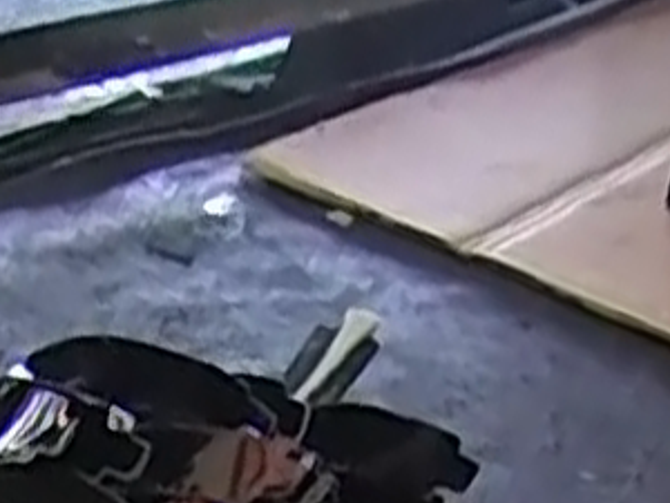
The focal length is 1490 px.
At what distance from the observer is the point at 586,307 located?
2.178ft

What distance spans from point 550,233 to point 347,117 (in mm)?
193

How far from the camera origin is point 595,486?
21.60 inches

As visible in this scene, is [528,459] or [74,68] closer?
[528,459]

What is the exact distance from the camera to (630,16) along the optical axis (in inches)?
40.40

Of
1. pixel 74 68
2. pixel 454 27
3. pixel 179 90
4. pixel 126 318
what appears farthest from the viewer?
pixel 454 27

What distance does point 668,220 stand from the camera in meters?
0.739

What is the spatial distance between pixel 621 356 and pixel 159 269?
204 millimetres

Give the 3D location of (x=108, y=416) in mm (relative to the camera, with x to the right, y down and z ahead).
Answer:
(-56, 41, 365)

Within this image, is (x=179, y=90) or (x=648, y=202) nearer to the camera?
(x=648, y=202)

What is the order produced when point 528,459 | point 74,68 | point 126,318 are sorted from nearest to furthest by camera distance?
point 528,459
point 126,318
point 74,68

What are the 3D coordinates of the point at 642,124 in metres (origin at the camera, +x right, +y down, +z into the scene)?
(0.203, -0.084, 1.002)

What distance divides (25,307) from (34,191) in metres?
0.137

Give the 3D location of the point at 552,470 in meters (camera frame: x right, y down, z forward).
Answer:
(0.079, 0.080, 0.554)

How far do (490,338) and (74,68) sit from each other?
0.889 feet

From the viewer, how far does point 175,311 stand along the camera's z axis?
0.618 meters

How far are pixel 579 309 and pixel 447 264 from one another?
6.4 cm

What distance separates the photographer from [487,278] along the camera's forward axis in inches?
26.73

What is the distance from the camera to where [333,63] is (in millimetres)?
950

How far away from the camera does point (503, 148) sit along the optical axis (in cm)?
92.2

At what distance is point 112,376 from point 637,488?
9.88 inches

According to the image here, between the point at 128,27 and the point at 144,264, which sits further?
the point at 128,27

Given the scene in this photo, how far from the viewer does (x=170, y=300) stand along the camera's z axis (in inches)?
24.86
